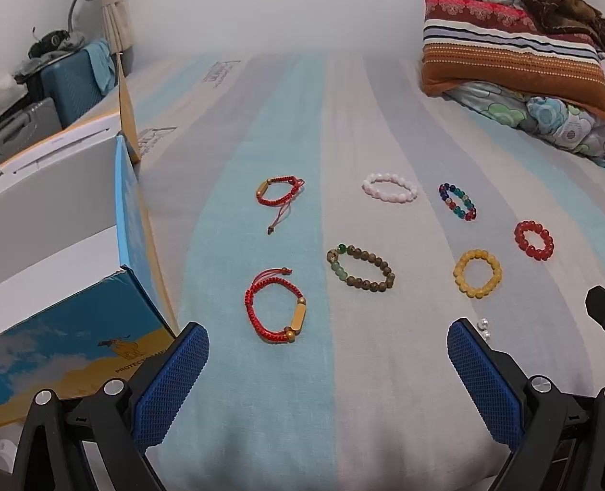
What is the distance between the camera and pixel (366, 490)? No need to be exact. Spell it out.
fifteen centimetres
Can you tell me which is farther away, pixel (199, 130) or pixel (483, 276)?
pixel (199, 130)
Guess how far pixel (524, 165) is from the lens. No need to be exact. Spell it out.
forty-nine centimetres
